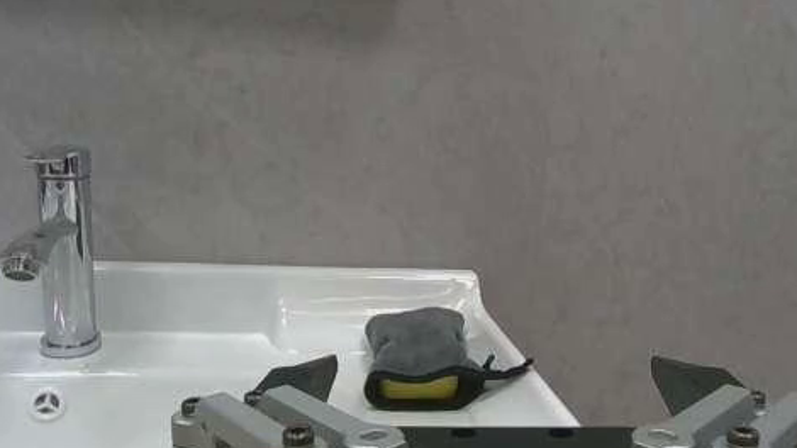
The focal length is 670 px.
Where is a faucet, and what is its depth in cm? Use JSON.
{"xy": [66, 306], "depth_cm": 60.5}
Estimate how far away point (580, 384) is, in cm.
84.2
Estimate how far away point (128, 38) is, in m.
0.651
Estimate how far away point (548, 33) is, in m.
0.754
